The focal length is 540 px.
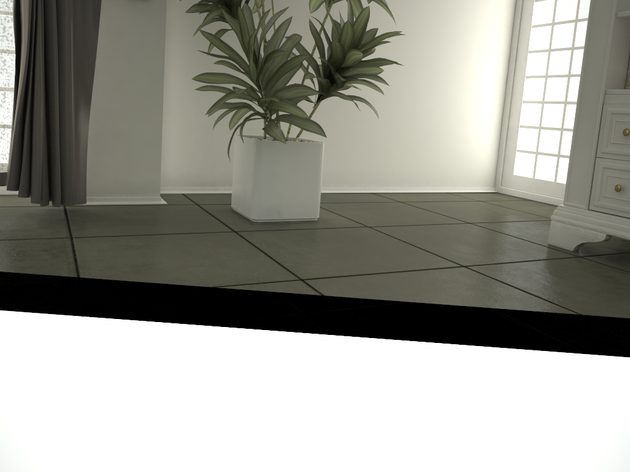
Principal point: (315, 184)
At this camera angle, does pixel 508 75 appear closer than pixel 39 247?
No

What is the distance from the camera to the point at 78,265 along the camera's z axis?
157 centimetres

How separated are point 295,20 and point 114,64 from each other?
3.62ft

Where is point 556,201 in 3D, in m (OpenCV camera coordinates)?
(1.55, 0.11, 3.49)

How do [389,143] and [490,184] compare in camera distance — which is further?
[490,184]

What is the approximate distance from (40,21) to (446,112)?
2.54 meters

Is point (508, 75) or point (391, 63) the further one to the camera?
point (508, 75)

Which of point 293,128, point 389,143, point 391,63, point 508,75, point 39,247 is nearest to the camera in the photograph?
point 39,247

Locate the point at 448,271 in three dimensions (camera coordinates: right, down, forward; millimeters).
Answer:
(437, 284, 1781)

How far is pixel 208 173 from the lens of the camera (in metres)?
3.00

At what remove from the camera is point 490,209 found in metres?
3.13

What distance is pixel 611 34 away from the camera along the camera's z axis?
2.09 meters

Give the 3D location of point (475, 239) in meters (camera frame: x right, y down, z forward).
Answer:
(0.68, 0.23, 2.29)

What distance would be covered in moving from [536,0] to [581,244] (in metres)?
2.13

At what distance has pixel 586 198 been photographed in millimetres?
2180

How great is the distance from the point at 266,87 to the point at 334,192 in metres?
1.22

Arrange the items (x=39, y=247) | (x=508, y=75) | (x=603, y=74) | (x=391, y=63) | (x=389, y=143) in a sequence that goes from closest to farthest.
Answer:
(x=39, y=247) → (x=603, y=74) → (x=391, y=63) → (x=389, y=143) → (x=508, y=75)

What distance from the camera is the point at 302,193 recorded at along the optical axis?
7.88 ft

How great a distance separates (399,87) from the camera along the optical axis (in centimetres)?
347

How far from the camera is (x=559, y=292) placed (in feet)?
5.36

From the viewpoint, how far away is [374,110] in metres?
2.48

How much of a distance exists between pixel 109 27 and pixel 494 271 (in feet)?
6.20

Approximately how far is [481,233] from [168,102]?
1698 millimetres
